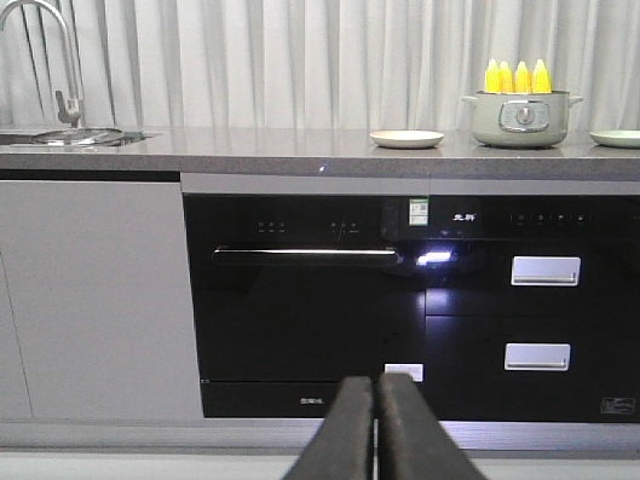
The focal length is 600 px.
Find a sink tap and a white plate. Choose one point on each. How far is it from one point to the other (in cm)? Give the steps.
Sink tap: pixel (70, 109), depth ≈ 181.4 cm
White plate: pixel (396, 139), depth ≈ 149.2 cm
Gap in the image plane ≈ 98.0 cm
Depth gap = 181.4 - 149.2 = 32.2 cm
Distance = √(gap in the image plane² + depth gap²) = √(98.0² + 32.2²) = 103.2 cm
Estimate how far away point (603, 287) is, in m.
1.49
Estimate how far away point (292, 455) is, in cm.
164.0
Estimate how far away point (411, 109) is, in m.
1.96
